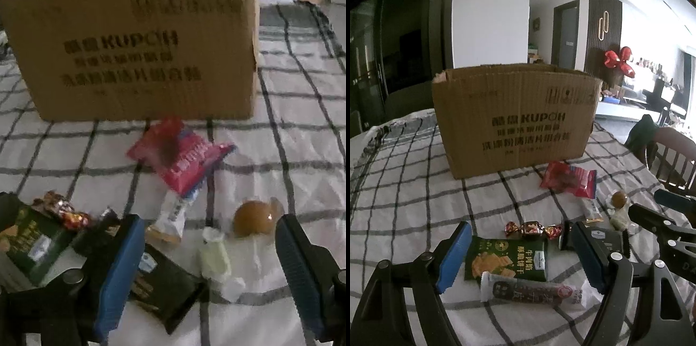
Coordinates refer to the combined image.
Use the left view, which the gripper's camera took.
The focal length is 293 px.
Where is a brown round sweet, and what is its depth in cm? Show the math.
Location: (253, 217)
Edge pixels: (256, 199), (259, 235)
Apparent size = √((259 − 256)² + (235 − 199)²) = 36 px
Actual size ≈ 2.4 cm
Depth = focal length × actual size / apparent size = 293 × 2.4 / 36 = 19.5 cm
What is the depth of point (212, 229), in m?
0.189
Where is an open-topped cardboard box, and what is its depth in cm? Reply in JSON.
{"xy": [135, 42], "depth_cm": 22.1}
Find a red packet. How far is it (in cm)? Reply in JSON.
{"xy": [182, 158], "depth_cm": 21.5}
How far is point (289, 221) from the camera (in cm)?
10.7
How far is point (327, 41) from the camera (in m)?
0.403
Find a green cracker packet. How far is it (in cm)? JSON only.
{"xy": [35, 241], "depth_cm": 17.2}
